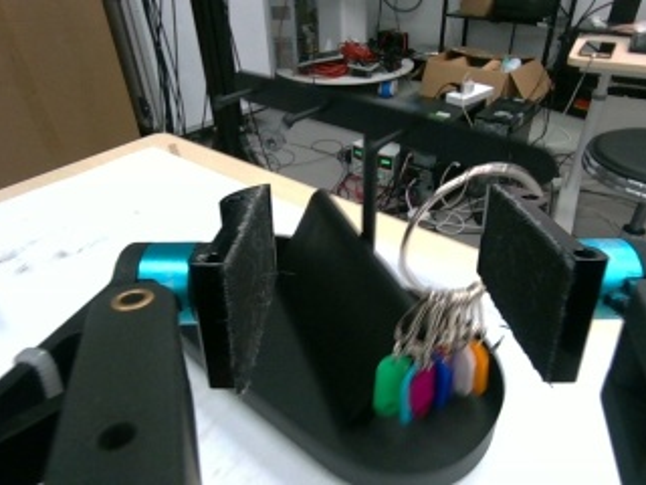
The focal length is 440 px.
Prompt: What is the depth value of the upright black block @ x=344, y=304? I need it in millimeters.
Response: About 333 millimeters

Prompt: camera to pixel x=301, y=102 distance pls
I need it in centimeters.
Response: About 31.8 centimeters

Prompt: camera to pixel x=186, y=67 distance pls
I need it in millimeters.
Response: About 1848 millimeters

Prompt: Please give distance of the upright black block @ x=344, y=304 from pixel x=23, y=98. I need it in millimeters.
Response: About 1891 millimeters

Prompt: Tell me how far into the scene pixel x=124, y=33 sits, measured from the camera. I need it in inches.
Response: About 75.0 inches

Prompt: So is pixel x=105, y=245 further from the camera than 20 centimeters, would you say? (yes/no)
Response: Yes

